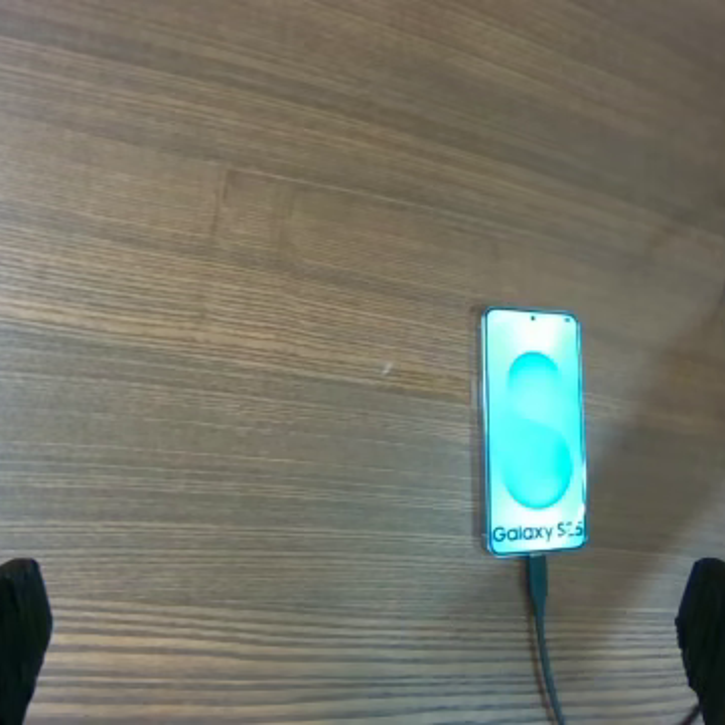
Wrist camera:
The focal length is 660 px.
Find the distance between the phone and the camera. No need to be exact. Say it as you would aloud.

forty centimetres

Actual length of the phone, please. No need to be exact. Say it as you would aloud.

fourteen centimetres

